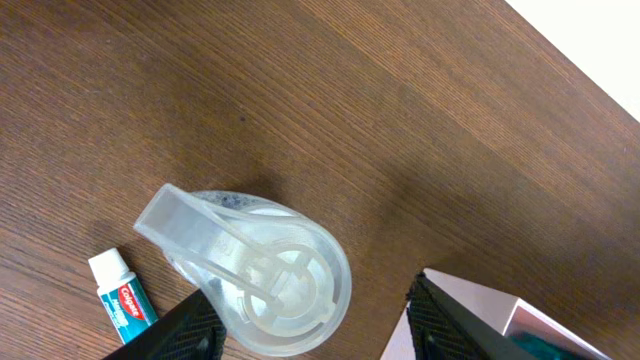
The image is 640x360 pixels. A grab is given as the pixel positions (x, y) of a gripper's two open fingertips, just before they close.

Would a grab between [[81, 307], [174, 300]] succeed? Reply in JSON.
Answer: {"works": true}

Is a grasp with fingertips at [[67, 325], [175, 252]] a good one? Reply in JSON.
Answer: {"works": false, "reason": "blocked"}

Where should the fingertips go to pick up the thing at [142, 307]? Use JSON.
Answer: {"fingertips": [[93, 238], [154, 334]]}

